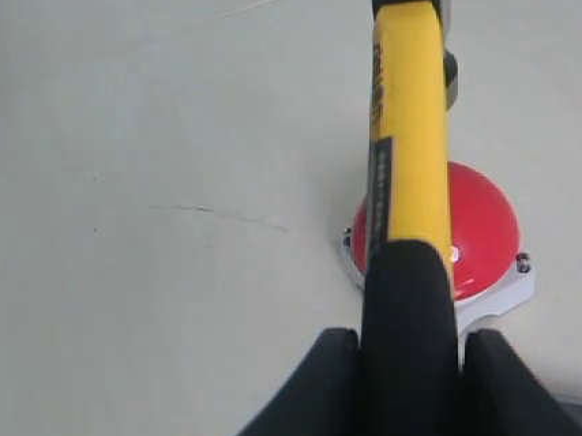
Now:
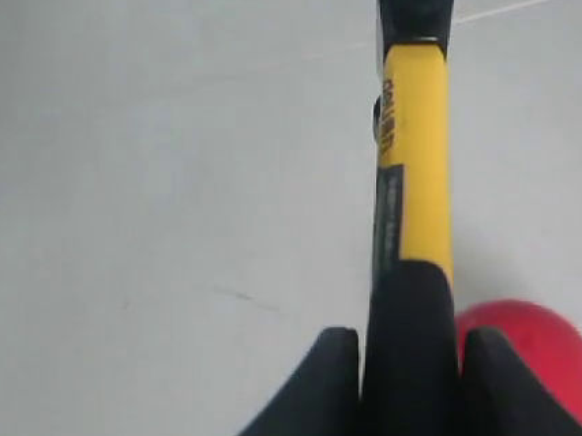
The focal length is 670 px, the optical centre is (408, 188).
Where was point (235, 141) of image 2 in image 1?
[181, 86]
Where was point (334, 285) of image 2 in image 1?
[292, 192]
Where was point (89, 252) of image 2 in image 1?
[53, 196]
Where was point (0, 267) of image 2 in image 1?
out of view
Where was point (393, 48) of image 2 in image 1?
moved
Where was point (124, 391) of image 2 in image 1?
[105, 304]
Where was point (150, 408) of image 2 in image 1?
[131, 313]
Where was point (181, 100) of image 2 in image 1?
[124, 57]
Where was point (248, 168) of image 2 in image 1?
[197, 107]
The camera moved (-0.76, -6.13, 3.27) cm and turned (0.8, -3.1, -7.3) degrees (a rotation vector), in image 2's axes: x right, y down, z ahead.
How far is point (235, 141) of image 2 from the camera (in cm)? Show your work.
Match in image 1: (181, 86)
Lens distortion: small
Corrected for the turn = (181, 86) rotated by (-0.8, 3.1, 7.3) degrees = (235, 72)
Parallax in y = 72 - 141 = -69 px
Pixels from centre = 72 - 188 = -116 px
Depth = (focal length × move down - pixels from centre × move ahead) / parallax = (670 × (-6.13) - (-116) × 3.27) / (-69) = (-4107.1 - (-379.32)) / (-69) = -3727.78 / (-69) = 54.0 cm
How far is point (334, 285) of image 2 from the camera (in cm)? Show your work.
Match in image 1: (292, 192)
Lens distortion: small
Corrected for the turn = (292, 192) rotated by (-0.8, 3.1, 7.3) degrees = (329, 189)
Parallax in y = 189 - 285 = -96 px
Pixels from centre = 189 - 188 = 1 px
Depth = (focal length × move down - pixels from centre × move ahead) / parallax = (670 × (-6.13) - 1 × 3.27) / (-96) = (-4107.1 - 3.27) / (-96) = -4110.37 / (-96) = 42.8 cm
